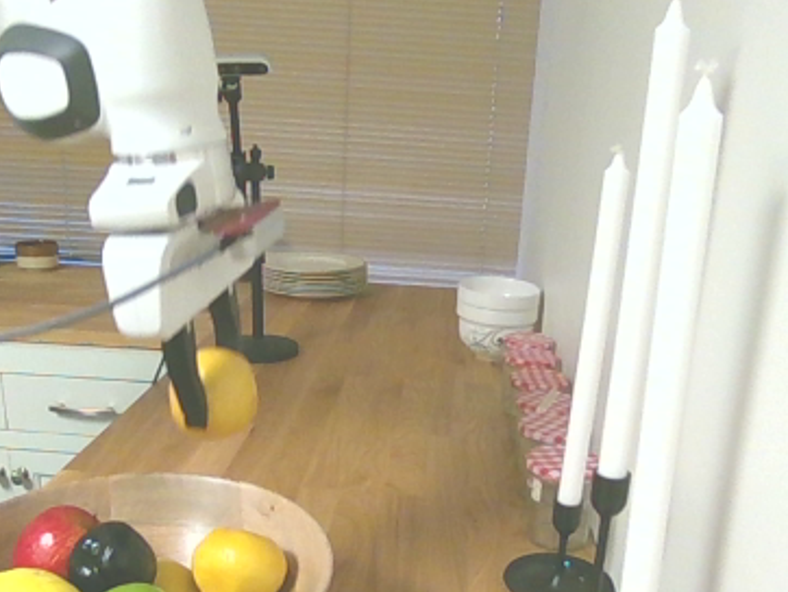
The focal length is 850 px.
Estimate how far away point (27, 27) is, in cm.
61.4
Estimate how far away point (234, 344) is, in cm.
75.3
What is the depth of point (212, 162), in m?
0.635
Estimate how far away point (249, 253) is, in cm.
76.1
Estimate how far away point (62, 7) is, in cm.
60.9
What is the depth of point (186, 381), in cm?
68.8
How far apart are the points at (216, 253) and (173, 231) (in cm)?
9.0
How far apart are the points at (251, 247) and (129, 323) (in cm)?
18.4
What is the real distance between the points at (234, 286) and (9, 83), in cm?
23.1
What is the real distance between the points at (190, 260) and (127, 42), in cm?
15.7
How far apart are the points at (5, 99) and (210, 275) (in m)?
0.197
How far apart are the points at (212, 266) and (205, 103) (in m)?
0.128
